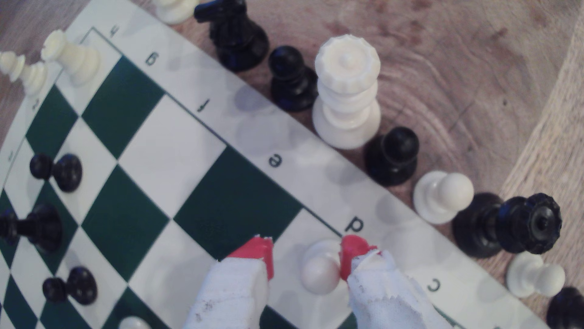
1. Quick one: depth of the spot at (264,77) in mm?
148 millimetres
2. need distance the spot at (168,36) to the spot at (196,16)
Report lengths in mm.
48 millimetres
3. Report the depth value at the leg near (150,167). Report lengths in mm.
I don't see a leg.
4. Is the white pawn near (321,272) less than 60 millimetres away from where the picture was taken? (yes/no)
No
